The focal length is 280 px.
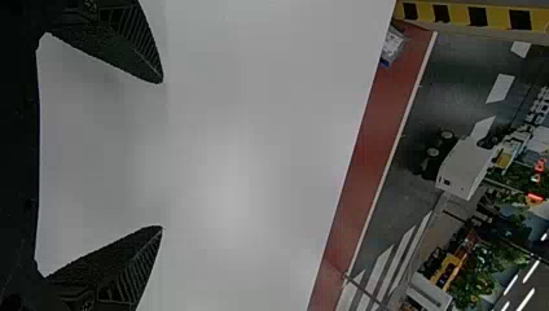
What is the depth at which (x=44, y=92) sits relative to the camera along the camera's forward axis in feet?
0.519

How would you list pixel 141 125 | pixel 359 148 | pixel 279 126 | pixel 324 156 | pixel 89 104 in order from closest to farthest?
1. pixel 89 104
2. pixel 141 125
3. pixel 279 126
4. pixel 324 156
5. pixel 359 148

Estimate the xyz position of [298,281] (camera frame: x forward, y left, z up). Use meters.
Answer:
(0.515, -0.044, -0.235)

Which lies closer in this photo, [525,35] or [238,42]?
[238,42]

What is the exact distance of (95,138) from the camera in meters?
0.185

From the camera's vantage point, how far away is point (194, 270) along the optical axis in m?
0.307

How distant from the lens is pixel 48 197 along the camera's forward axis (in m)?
0.180

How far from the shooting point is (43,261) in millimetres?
195

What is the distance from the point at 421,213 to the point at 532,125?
8.590 m

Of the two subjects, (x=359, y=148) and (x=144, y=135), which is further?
(x=359, y=148)

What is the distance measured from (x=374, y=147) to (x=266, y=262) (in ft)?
7.591

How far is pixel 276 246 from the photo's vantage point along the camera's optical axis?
1.332ft

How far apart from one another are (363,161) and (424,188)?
264.1 centimetres

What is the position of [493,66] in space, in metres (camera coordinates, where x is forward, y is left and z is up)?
(4.566, -3.608, 1.443)

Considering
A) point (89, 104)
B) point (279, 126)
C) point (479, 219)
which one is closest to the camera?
point (89, 104)

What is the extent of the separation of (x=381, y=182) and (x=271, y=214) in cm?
287.2

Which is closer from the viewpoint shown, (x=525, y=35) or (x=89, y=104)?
(x=89, y=104)

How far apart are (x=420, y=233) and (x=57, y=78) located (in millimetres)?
6576

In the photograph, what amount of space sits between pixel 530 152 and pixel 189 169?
13.067 meters

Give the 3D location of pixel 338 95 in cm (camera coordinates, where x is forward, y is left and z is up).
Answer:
(35.7, -8.1, 7.5)

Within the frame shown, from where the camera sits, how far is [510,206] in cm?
770.3

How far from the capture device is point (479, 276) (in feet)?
27.110

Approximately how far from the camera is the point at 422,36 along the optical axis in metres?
2.337
